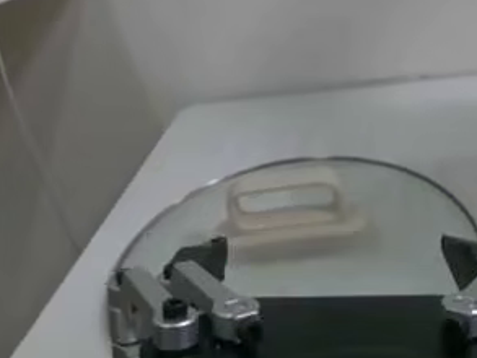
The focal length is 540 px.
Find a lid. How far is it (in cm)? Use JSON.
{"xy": [332, 225], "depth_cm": 39.7}
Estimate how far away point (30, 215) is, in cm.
85.6
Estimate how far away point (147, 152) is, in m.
0.79
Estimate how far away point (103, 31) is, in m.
0.72
